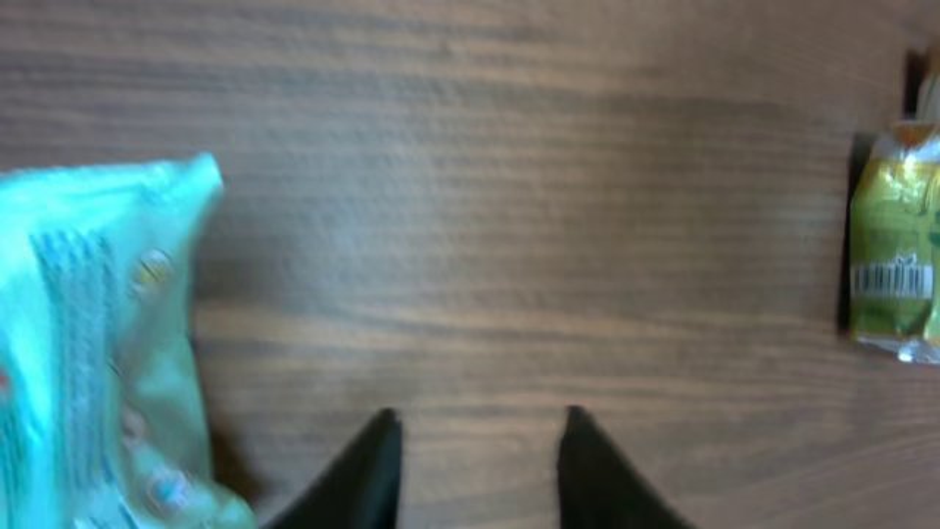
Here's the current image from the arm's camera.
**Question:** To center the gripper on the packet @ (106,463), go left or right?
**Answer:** That's left.

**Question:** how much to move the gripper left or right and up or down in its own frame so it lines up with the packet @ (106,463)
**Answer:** It's 8.8 centimeters to the left and 2.1 centimeters down.

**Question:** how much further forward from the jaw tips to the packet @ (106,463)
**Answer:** 1.0 centimeters from the fingertips.

